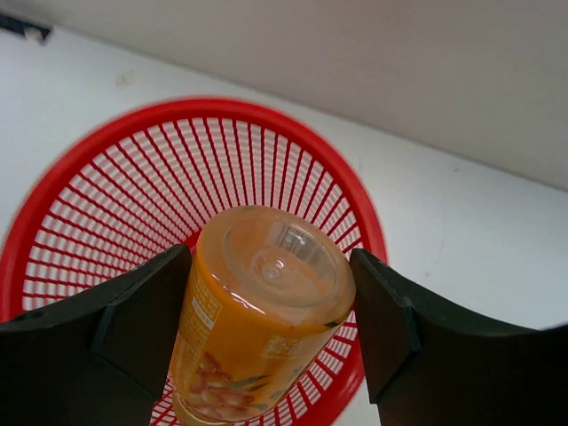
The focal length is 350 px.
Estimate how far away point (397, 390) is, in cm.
9.1
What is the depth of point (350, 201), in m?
0.273
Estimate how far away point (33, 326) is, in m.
0.063
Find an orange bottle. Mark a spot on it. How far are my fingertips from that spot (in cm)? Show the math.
Where the fingertips would meet: pixel (269, 257), depth ≈ 14.9 cm
Orange bottle: pixel (271, 292), depth ≈ 11.0 cm
Ahead = object depth - fingertip depth = 11.0 - 14.9 = -3.9 cm
Right of the fingertips ≈ 0.2 cm
Down from the fingertips ≈ 0.7 cm
Total distance = √(ahead² + right² + down²) = √((-3.9)² + 0.2² + 0.7²) = 4.0 cm
